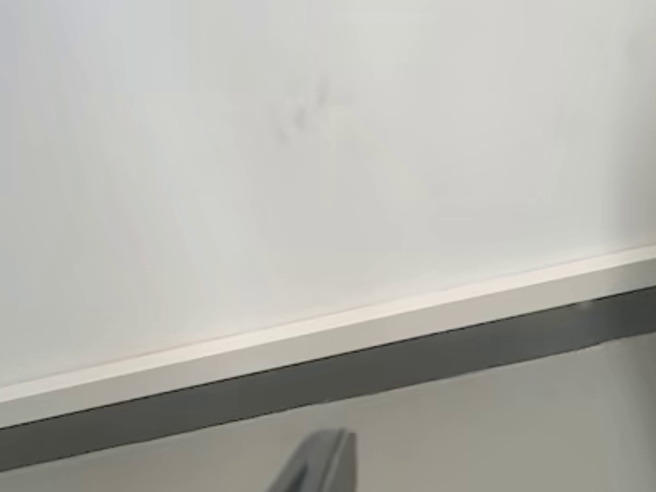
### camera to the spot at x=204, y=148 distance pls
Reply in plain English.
It's 0.482 meters away.

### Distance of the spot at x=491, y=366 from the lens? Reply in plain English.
Roughly 0.540 meters.

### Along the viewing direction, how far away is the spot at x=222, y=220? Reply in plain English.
0.506 meters, roughly.

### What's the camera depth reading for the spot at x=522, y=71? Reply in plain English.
Around 0.440 meters.

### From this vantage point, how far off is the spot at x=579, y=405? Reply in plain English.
About 0.492 meters.

